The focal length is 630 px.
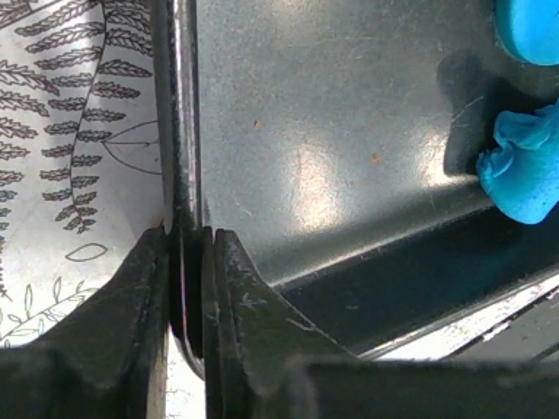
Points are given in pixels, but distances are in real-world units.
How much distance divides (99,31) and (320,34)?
0.05m

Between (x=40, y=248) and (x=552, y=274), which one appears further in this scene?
(x=552, y=274)

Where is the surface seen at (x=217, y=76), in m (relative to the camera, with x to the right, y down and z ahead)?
(-0.013, -0.029, 0.132)

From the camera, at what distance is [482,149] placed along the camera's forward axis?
20.0cm

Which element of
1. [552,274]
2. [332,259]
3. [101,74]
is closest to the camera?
[101,74]

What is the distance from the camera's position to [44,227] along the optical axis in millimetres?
130

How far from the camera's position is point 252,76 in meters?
0.14

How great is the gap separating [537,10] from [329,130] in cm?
6.5

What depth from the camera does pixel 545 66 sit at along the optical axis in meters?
0.20

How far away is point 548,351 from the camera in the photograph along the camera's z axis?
31.0 cm

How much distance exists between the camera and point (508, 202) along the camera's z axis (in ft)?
0.66

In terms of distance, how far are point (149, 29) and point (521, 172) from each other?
125 mm

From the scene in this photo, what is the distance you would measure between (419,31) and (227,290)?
91mm

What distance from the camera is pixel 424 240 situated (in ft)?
0.67

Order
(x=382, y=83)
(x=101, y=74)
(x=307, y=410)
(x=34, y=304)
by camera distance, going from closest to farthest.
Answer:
1. (x=307, y=410)
2. (x=101, y=74)
3. (x=34, y=304)
4. (x=382, y=83)

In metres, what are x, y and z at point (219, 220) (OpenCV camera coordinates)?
(-0.015, 0.003, 0.155)

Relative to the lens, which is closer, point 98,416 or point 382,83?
point 98,416

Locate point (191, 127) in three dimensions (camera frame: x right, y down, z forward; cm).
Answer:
(-1.8, -1.7, 12.7)

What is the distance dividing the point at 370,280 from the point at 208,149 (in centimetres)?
7.4

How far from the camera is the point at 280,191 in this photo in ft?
0.53

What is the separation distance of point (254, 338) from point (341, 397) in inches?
1.97

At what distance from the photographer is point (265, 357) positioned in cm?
7.5
